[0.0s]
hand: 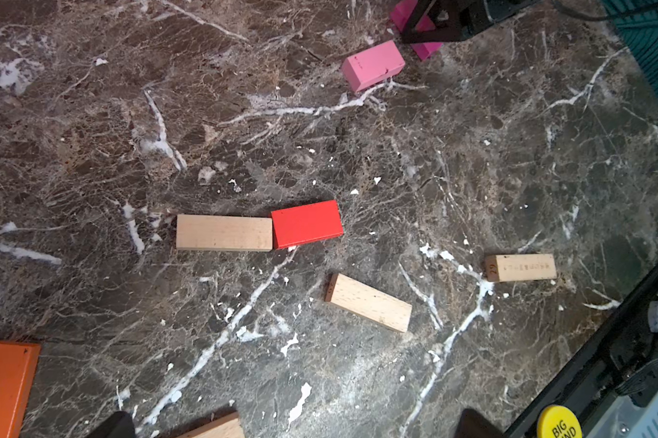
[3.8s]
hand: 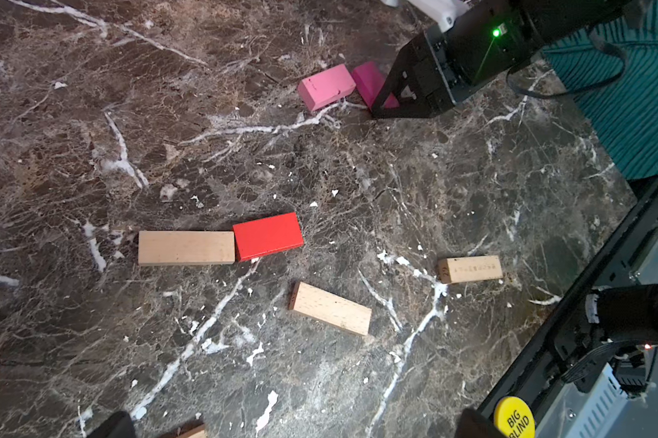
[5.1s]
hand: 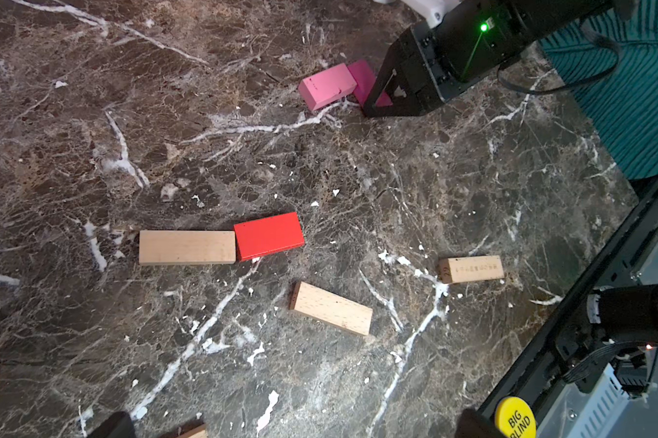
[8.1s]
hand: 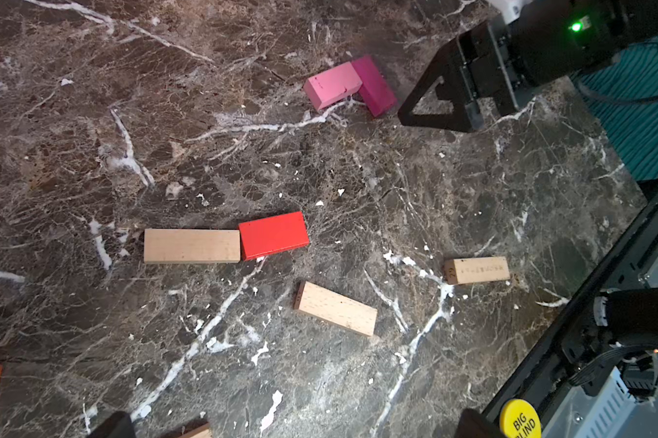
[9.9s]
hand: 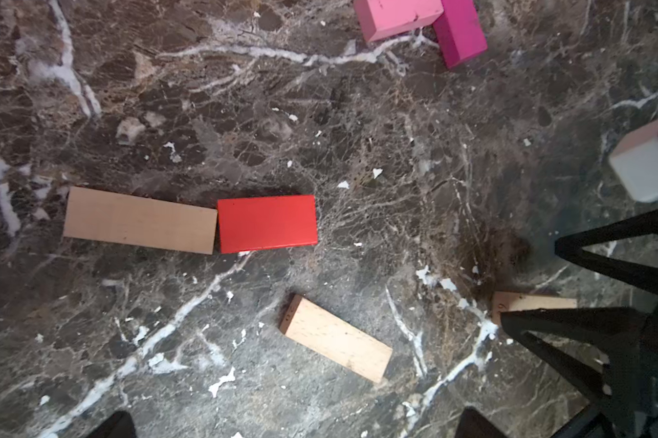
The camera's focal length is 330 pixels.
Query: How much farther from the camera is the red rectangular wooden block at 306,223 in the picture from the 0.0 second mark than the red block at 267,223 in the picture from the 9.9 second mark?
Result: 8.2 cm
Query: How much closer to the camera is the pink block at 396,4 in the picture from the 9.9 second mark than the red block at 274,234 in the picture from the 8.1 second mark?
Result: 6.4 cm
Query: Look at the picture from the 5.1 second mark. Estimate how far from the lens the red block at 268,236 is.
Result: 29.2 cm
